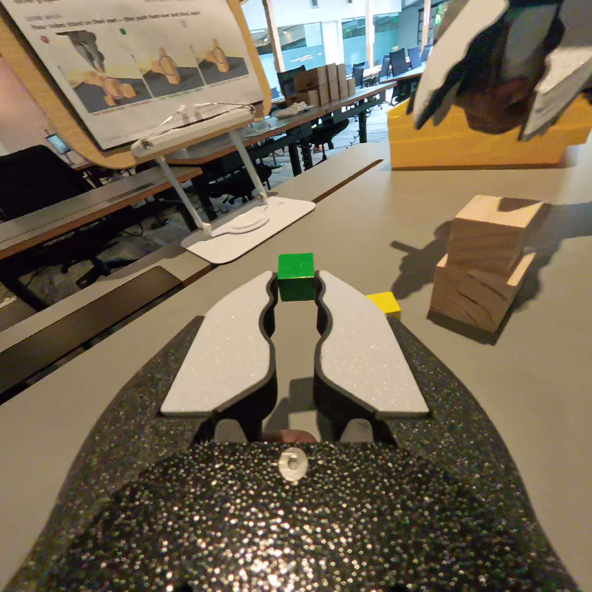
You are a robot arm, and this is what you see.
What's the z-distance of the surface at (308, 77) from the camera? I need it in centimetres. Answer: Around 226.7 cm.
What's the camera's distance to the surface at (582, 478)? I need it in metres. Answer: About 0.126 m from the camera.
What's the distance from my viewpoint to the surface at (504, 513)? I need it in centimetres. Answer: Roughly 4.7 cm.
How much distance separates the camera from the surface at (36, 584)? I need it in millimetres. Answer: About 39 mm.
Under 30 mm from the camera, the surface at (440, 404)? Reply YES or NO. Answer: NO
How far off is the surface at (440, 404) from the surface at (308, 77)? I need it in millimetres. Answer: 2988 mm
